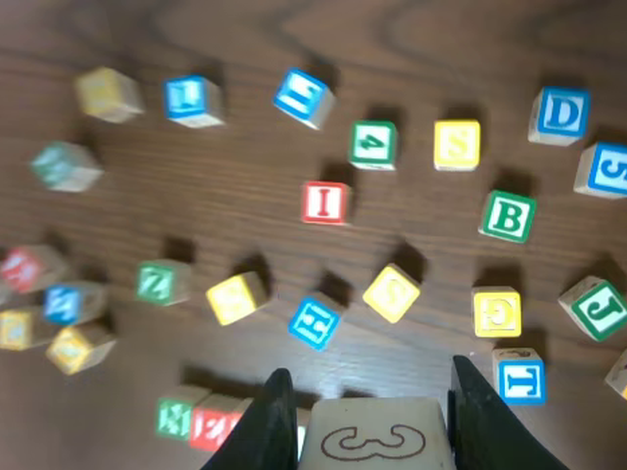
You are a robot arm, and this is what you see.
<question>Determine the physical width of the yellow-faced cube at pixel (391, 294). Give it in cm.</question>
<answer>I'd put it at 3.1 cm.</answer>
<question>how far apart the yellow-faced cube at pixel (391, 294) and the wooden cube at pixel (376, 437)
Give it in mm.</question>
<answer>That's roughly 224 mm.</answer>
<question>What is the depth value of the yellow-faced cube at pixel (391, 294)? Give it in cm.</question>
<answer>The yellow-faced cube at pixel (391, 294) sits about 30.9 cm away.</answer>
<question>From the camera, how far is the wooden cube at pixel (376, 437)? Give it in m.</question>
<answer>The depth is 0.085 m.</answer>
